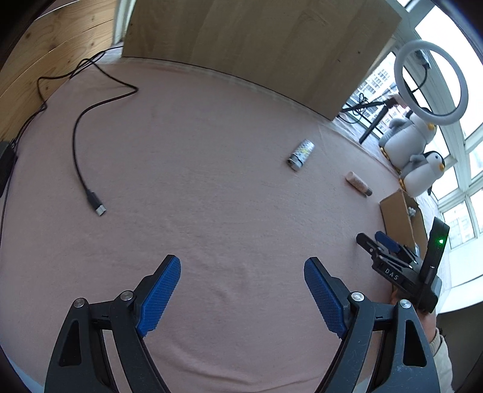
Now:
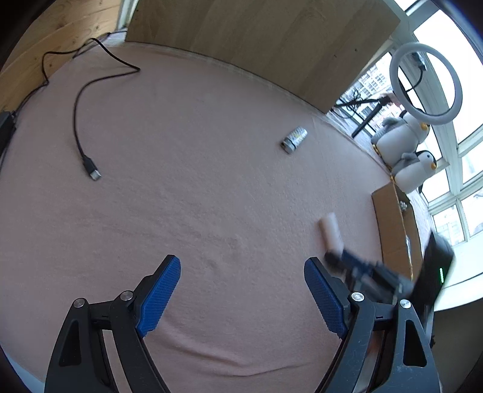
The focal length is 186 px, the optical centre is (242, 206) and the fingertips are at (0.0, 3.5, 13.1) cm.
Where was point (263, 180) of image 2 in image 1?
[270, 203]
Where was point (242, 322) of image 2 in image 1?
[252, 345]
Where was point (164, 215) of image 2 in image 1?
[171, 249]
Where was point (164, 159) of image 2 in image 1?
[168, 189]
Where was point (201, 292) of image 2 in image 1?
[211, 321]
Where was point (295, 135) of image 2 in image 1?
[302, 150]
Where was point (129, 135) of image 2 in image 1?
[131, 164]
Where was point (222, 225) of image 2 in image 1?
[229, 255]
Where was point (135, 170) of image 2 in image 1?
[139, 204]
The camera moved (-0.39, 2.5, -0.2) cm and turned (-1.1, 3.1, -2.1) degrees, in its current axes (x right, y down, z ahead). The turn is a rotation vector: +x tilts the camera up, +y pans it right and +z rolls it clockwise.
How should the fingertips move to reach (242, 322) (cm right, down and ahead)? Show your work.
Same point in image 1: (252, 345)
Lens distortion: too large to triangulate
Depth by eye ≈ 14.5 cm
Right of the camera ≈ 0.1 cm
Down from the camera ≈ 10.5 cm
From the fingertips = (right, down, depth) − fingertips = (0.1, 10.5, 14.5) − (0.0, 3.5, 13.1) = (0.1, 7.0, 1.4) cm
Between the fingers? no
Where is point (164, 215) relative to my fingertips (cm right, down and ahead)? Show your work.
Same point in image 1: (171, 249)
Lens distortion: too large to triangulate
Depth by eye ≈ 15.4 cm
Right of the camera ≈ -6.8 cm
Down from the camera ≈ 0.9 cm
From the fingertips = (right, down, depth) − fingertips = (-6.8, 0.9, 15.4) − (0.0, 3.5, 13.1) = (-6.8, -2.6, 2.3) cm
Between the fingers? no
